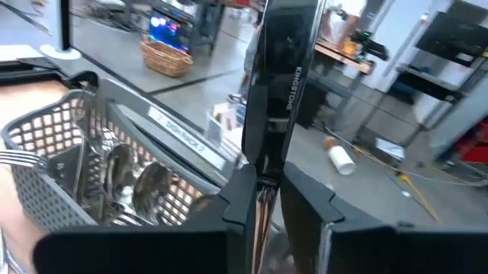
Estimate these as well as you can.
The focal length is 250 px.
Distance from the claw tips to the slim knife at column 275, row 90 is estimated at 3.8 centimeters.
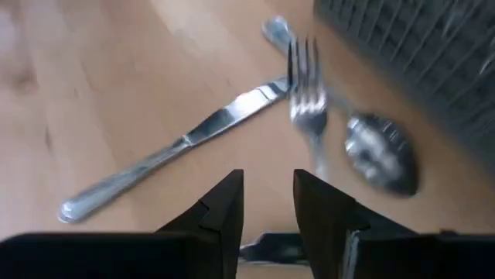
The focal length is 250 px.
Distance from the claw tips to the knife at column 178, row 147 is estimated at 11.1 centimeters.
